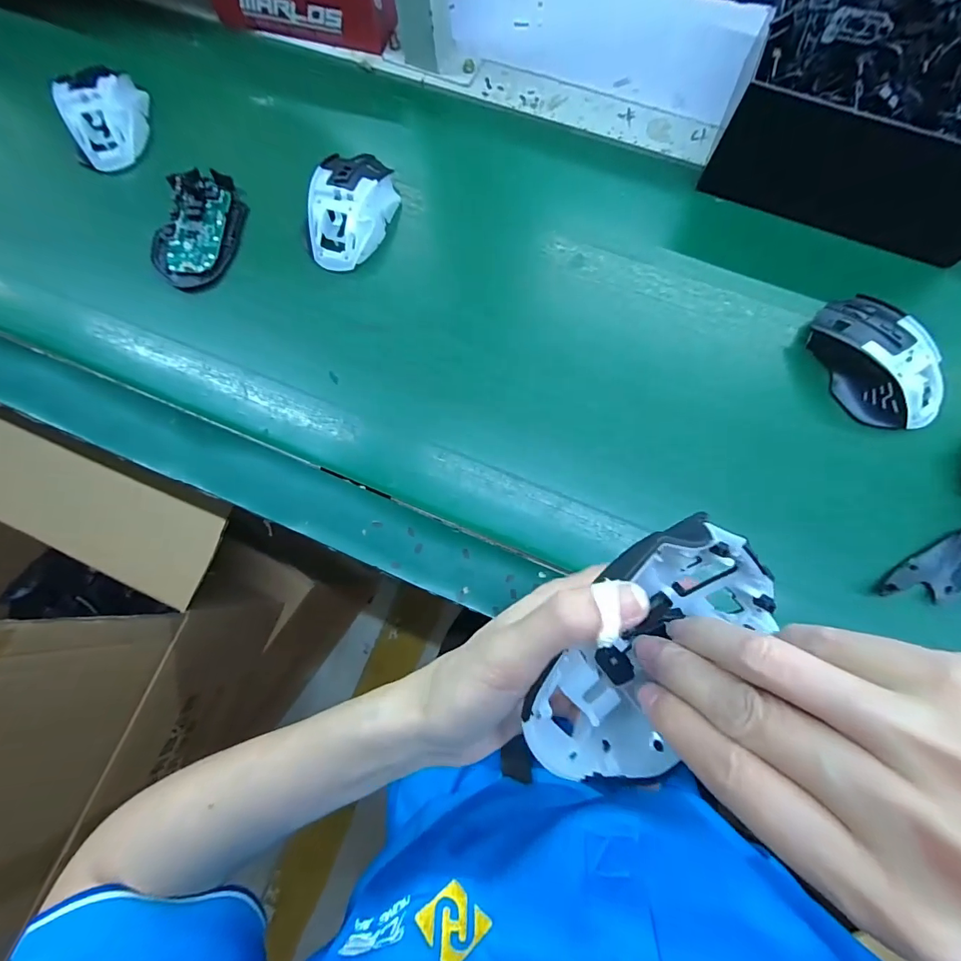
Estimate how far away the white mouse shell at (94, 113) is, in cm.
39.8
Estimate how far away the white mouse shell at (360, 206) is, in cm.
37.6
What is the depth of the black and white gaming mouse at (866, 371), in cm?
33.6
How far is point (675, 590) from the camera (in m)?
0.153
